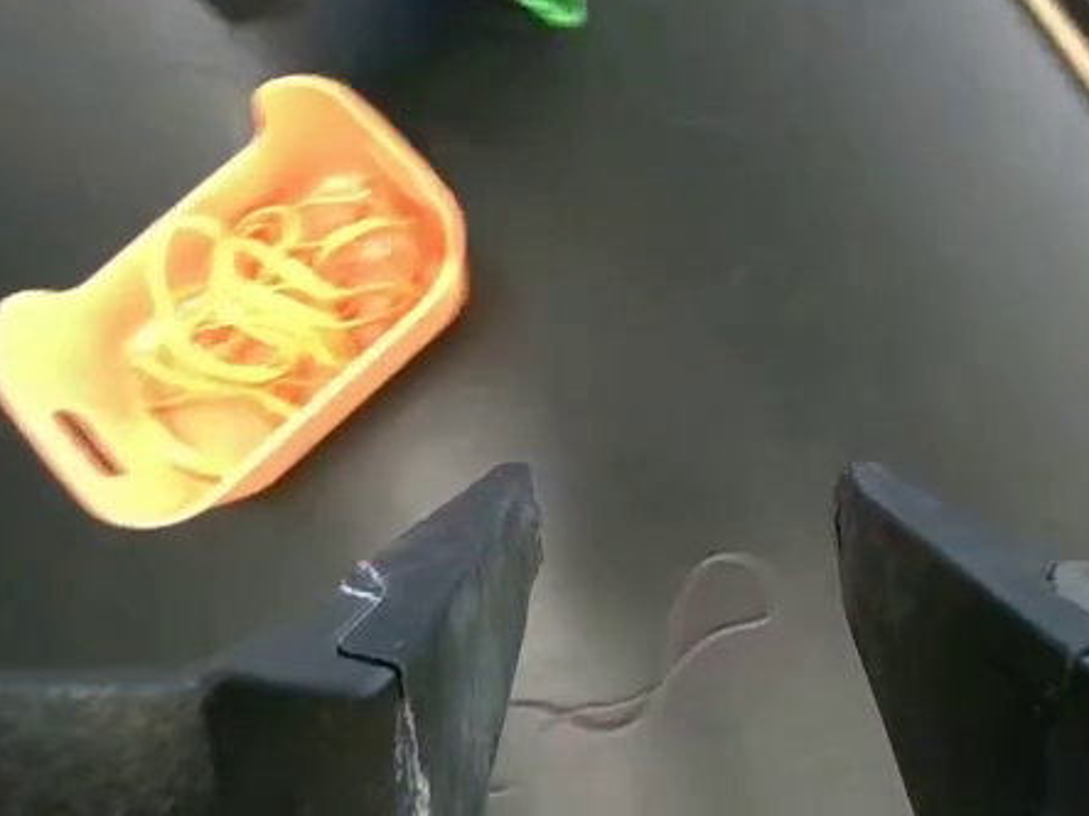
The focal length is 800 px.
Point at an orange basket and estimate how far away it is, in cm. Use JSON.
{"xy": [62, 374], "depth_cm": 29.0}
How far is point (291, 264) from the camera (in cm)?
31.8
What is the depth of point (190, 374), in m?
0.308
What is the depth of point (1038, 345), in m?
0.329
